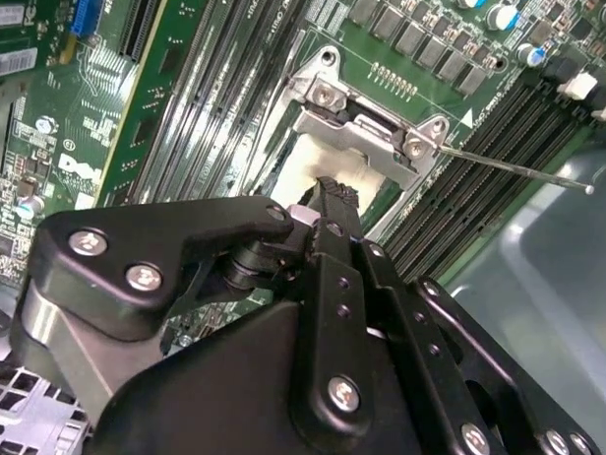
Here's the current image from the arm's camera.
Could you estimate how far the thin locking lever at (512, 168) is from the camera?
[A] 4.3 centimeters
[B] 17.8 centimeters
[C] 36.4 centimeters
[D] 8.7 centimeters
B
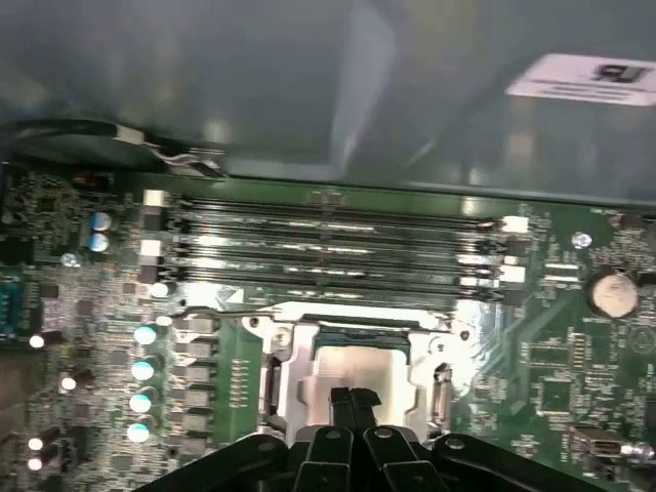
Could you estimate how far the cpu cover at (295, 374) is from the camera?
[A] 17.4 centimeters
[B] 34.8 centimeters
A
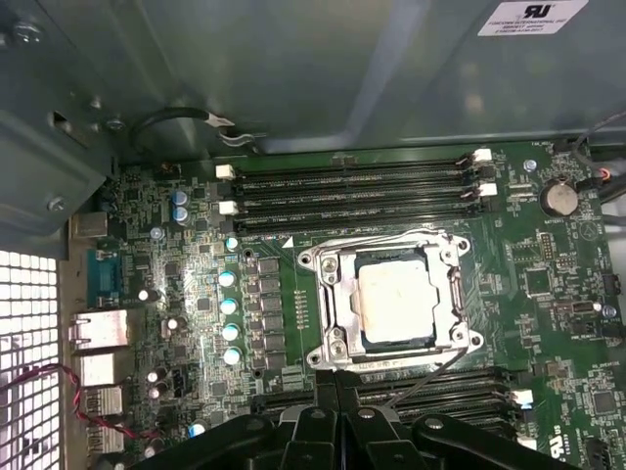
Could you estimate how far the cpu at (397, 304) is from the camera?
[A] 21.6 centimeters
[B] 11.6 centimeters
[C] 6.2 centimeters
A
